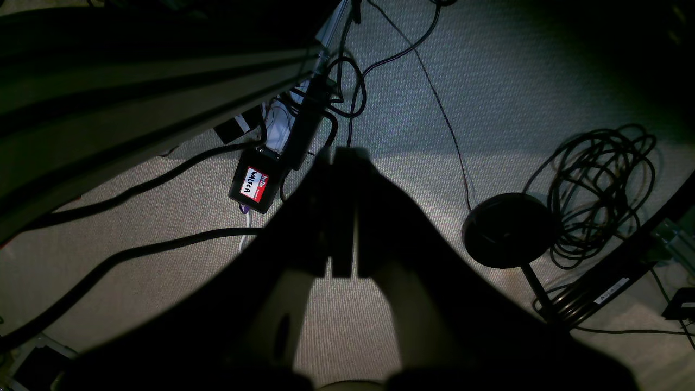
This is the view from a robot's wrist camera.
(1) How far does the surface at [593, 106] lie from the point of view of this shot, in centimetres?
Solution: about 47.2 cm
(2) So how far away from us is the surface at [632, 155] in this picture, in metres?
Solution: about 0.504 m
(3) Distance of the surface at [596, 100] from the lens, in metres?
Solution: about 0.467 m
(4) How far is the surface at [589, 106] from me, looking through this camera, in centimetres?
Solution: about 47.3 cm
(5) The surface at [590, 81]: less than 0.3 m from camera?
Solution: no
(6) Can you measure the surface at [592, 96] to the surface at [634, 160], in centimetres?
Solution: about 15.2 cm
